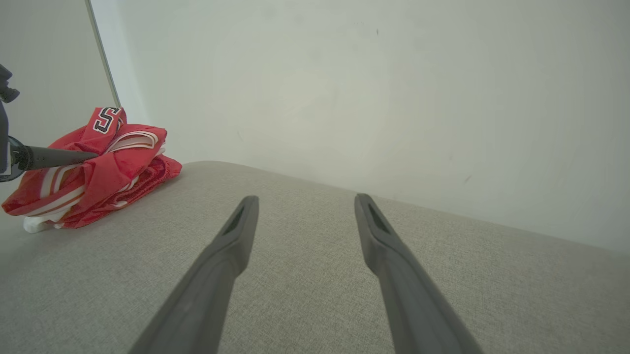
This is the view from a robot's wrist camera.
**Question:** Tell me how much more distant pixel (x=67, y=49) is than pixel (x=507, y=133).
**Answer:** 15.3 inches

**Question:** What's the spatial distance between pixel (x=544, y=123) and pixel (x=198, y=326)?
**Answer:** 18.7 inches

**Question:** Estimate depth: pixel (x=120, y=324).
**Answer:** 7.0 inches

